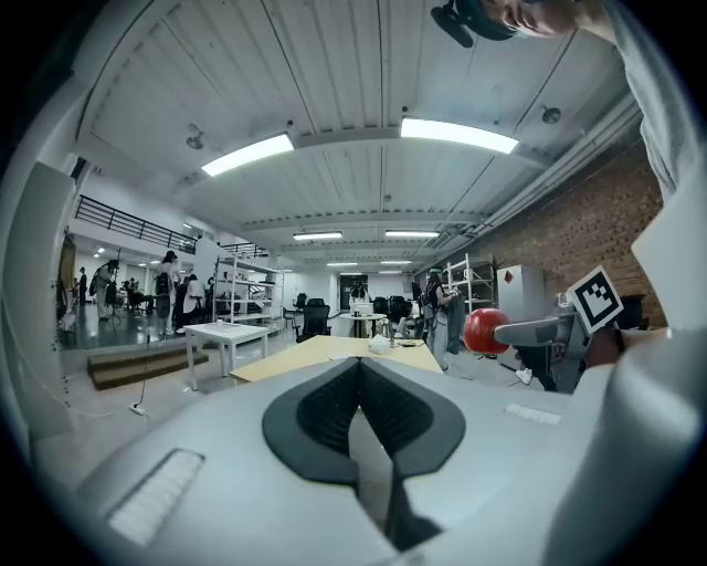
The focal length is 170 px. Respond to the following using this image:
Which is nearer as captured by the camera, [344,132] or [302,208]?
[344,132]

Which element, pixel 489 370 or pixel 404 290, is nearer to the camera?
pixel 489 370

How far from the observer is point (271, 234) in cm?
425.8

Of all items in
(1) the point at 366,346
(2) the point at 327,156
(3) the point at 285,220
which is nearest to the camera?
(1) the point at 366,346

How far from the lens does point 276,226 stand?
3.513 m

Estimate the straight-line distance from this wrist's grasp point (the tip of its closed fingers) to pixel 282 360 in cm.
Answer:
97.8

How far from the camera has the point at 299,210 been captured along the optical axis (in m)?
3.189

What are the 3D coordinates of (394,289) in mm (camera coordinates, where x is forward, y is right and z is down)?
(5531, 1306, 318)

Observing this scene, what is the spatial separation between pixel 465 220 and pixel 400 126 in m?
2.746

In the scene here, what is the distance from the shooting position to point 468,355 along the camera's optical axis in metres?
2.667

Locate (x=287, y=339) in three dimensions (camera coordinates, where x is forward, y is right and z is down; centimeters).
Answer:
(402.3, -178.2, 157.3)

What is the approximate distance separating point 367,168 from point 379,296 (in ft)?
13.602

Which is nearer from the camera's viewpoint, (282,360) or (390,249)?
(282,360)

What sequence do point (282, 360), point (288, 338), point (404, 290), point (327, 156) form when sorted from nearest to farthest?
point (282, 360) → point (327, 156) → point (288, 338) → point (404, 290)

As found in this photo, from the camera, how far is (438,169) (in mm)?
1985

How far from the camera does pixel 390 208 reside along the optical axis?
3.135 metres

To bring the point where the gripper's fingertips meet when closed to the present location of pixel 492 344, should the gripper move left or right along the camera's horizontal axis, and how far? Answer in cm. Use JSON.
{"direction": "right", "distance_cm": 18.1}

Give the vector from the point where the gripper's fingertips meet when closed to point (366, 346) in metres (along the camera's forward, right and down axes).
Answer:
(1.134, 0.070, 0.469)

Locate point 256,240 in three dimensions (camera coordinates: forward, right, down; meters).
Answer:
(4.255, -2.815, -1.114)

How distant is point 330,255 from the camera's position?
5194 millimetres

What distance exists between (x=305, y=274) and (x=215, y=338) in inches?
170.56

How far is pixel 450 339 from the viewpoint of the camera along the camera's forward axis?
2159 mm

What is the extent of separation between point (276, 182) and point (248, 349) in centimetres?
316.7

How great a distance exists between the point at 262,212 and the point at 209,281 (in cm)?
199.1

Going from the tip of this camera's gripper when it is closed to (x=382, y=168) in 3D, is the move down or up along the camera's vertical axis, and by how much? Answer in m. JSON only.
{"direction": "up", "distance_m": 1.606}

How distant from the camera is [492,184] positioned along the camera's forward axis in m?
2.052

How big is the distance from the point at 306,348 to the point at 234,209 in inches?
133.87
